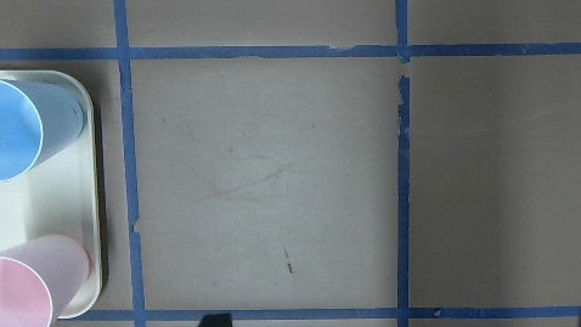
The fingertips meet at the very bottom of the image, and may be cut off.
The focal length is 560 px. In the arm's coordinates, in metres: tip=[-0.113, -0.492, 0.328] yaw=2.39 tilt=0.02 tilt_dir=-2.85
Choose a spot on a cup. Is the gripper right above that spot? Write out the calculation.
Cup: at (22, 287)
Going straight down, the gripper lands at: (372, 149)
Gap right in the image ≈ -0.303 m
Gap up in the image ≈ -0.109 m
Image right, in the arm's axes = (cos(yaw), sin(yaw)) = (cos(2.39), sin(2.39)) = (-0.731, 0.683)
Image up, in the arm's axes = (-sin(yaw), cos(yaw)) = (-0.683, -0.731)
Move = gap right × image right + gap up × image up = -0.303 × (-0.731, 0.683) + (-0.109) × (-0.683, -0.731) = (0.296, -0.127) m
New position = tip + move = (-0.113, -0.492) + (0.296, -0.127) = (0.183, -0.619) m
Distance to move = √(0.296² + (-0.127)²) = 0.322 m
Lined up (within 0.02 m)? 0.322 ≥ 0.02, so no
